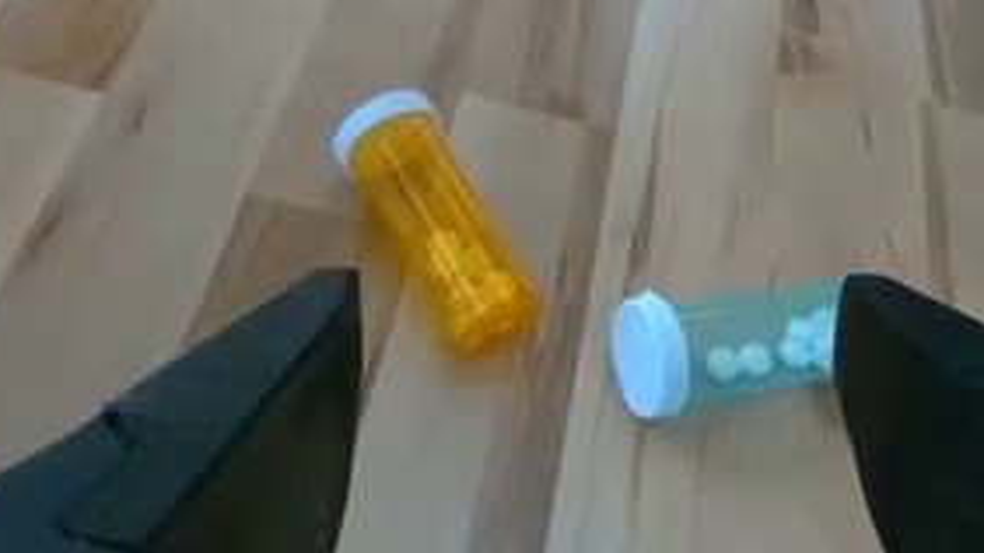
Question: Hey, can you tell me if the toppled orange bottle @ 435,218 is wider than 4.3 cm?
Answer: Nope

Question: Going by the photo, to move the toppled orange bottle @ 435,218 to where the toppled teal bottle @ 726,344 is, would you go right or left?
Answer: right

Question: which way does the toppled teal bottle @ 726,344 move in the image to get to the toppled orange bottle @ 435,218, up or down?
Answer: up

